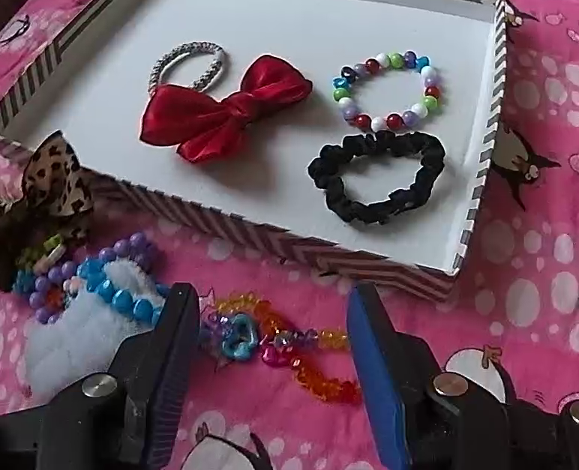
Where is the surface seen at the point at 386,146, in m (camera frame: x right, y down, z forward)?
(0.054, -0.048, 0.251)

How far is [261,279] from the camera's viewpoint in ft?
0.774

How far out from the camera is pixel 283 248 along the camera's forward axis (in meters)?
0.221

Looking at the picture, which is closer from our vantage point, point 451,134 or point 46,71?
point 451,134

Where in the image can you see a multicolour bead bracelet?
(389,91)

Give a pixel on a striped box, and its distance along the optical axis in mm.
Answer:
(254, 239), 228 mm

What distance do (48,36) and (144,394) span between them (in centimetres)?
43.8

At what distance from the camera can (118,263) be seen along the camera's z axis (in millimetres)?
211

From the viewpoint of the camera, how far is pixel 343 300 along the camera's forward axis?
0.732 feet

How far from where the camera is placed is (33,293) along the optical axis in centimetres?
23.7

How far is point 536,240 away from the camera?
22.1 cm

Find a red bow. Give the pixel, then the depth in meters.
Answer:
[228, 117], 0.263 meters

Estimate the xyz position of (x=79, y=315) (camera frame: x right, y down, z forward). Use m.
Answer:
(-0.097, 0.040, 0.200)

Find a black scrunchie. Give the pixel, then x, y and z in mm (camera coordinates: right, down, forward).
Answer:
(378, 177), at (49, -31, 251)

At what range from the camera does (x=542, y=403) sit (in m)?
0.181

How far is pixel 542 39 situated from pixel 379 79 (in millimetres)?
138

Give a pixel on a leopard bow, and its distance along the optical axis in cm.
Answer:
(52, 184), 24.2 cm

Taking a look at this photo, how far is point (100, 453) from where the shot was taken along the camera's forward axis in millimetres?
65

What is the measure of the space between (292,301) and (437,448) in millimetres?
160

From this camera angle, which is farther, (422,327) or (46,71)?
(46,71)

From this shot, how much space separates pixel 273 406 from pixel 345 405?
0.033 metres

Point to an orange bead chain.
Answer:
(284, 345)

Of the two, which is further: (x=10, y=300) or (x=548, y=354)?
(x=10, y=300)
